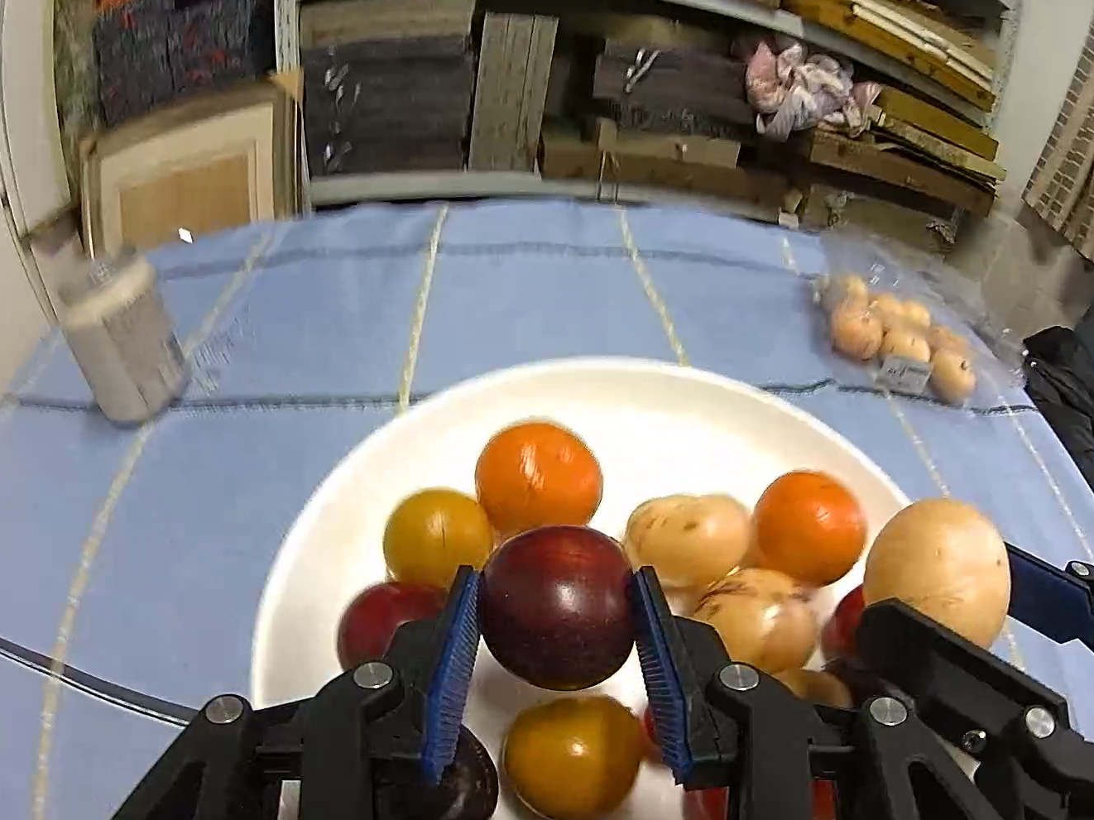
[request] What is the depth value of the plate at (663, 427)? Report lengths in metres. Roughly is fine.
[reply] The plate at (663, 427) sits about 0.23 m away.
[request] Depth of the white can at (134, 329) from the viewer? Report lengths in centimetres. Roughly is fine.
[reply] Roughly 19 cm from the viewpoint.
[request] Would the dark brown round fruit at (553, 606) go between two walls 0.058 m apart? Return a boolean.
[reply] True
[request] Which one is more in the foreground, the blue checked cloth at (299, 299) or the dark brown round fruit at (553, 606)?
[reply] The dark brown round fruit is nearer the lens.
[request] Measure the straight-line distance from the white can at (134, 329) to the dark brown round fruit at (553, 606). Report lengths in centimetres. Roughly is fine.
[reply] That's roughly 25 cm.
